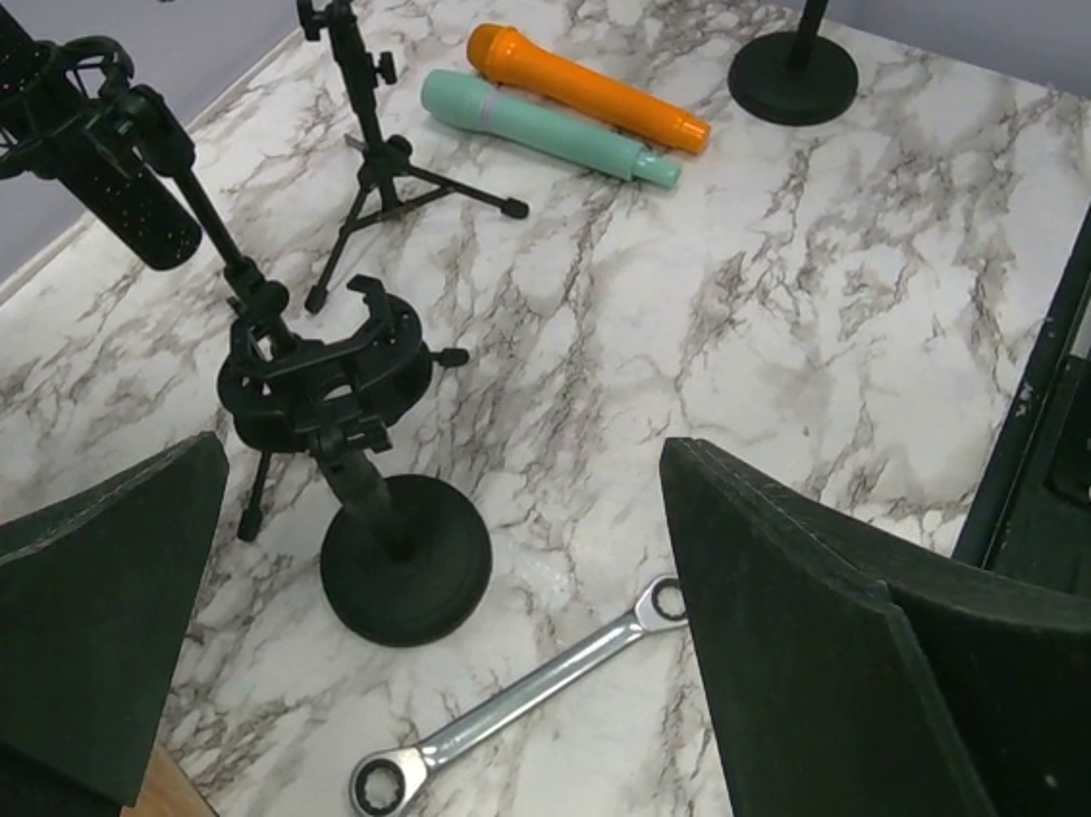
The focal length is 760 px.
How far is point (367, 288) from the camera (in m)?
0.382
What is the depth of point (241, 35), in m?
0.737
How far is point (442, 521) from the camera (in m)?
0.487
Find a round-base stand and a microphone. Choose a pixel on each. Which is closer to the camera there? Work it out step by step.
Round-base stand: pixel (399, 604), depth: about 46.2 cm
Microphone: pixel (502, 54), depth: about 67.3 cm
Compare the depths: 46.2 < 67.3
Closer: round-base stand
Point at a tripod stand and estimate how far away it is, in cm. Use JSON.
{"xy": [386, 157], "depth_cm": 57.4}
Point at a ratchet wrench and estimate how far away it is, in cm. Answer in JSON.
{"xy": [386, 783], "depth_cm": 42.4}
